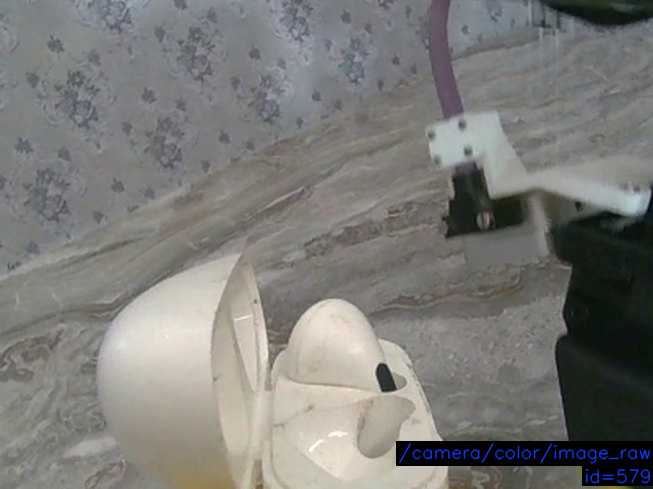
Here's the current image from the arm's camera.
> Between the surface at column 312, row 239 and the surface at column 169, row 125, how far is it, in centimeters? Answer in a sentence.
They're about 22.0 cm apart.
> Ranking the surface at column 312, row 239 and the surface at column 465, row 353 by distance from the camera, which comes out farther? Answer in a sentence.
The surface at column 312, row 239 is further.
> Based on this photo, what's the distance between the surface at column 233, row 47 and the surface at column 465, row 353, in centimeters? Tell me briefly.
Roughly 41.1 cm.
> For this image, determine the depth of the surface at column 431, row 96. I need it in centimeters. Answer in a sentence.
I'd estimate 67.2 cm.
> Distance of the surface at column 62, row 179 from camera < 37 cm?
No.
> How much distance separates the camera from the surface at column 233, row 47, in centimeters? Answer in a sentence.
That's 62.6 cm.
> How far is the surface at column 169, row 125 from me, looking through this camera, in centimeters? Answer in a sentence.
I'd say 61.2 cm.
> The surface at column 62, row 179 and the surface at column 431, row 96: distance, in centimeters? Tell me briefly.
roughly 36.8 cm
